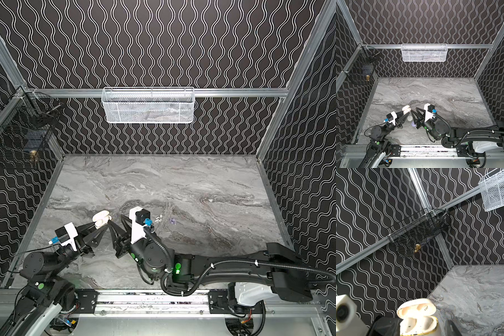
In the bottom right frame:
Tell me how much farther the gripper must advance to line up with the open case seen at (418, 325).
3.0 cm
